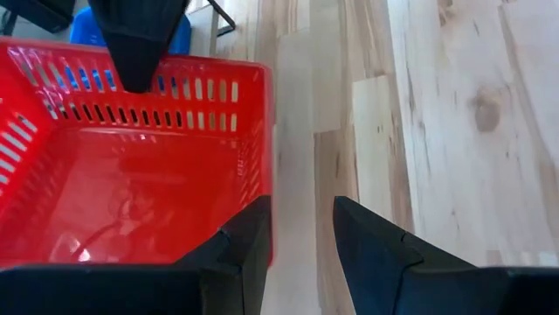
How should the jaws travel relative to themselves to get to the blue basket at <86, 35>? Answer: left by 26.6 cm, up by 8.4 cm, forward by 30.0 cm
left/right distance from the fingertips to the red basket at <133, 169> Answer: left by 12.2 cm
how far ahead along the gripper direction is the red basket at <133, 169> Answer: around 10.0 cm
